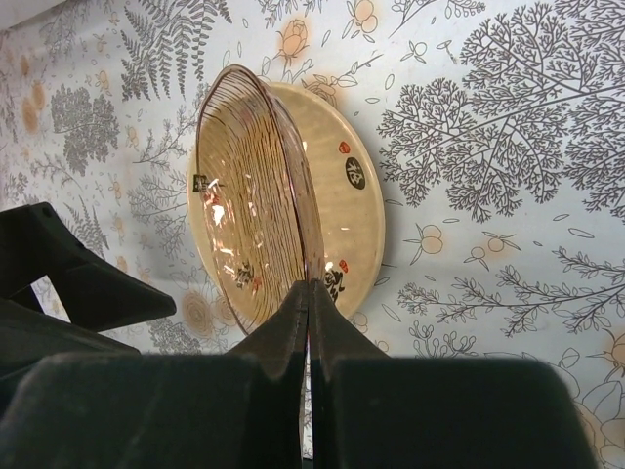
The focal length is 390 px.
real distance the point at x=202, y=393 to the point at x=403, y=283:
0.19 meters
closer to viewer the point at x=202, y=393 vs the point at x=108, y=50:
The point at x=202, y=393
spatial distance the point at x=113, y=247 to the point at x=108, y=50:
0.18 meters
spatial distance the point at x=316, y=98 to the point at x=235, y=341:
0.20 meters
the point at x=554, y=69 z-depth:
0.15 meters
